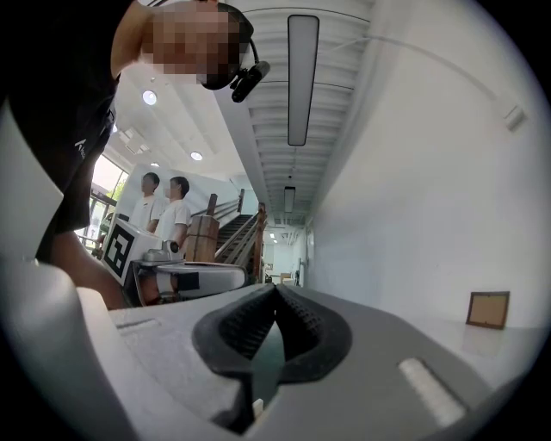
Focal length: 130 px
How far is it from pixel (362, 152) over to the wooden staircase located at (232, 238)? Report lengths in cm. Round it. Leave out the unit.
169
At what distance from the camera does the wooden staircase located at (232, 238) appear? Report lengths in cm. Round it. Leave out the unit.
154
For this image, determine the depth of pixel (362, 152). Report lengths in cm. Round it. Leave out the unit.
101
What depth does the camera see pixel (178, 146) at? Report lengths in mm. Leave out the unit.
2487
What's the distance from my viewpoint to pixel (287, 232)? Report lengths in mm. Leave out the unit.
4607
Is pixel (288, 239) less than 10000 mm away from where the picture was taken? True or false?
True.
